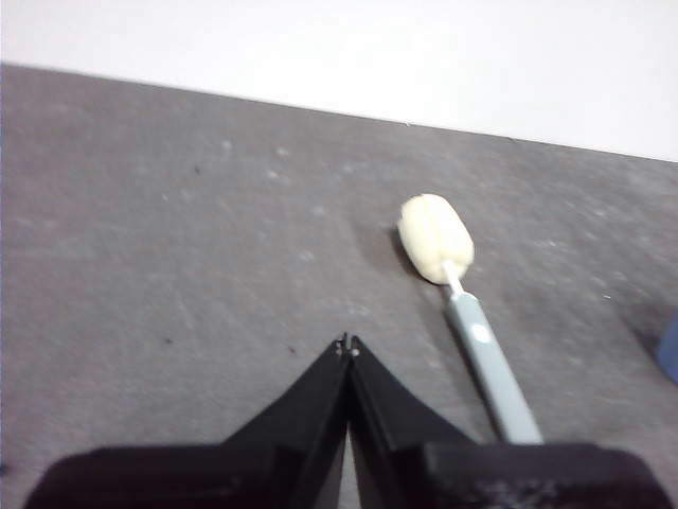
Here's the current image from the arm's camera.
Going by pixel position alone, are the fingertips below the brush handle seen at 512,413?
no
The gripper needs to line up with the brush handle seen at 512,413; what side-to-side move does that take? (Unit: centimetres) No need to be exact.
right 9 centimeters
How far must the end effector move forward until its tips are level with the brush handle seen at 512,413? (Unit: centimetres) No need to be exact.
about 11 centimeters
